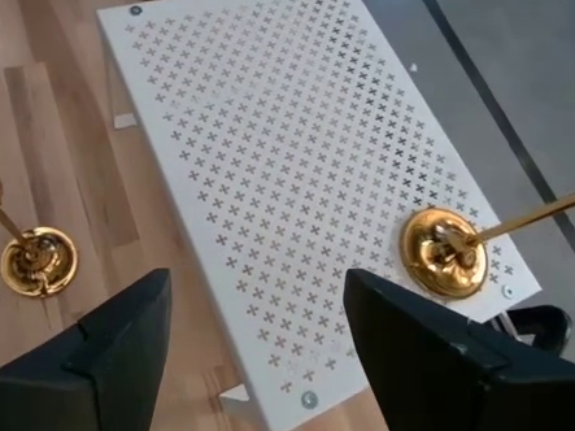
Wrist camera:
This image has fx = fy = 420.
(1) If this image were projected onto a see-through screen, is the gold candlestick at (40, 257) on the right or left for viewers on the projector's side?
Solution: left
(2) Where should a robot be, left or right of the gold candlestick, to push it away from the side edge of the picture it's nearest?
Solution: left
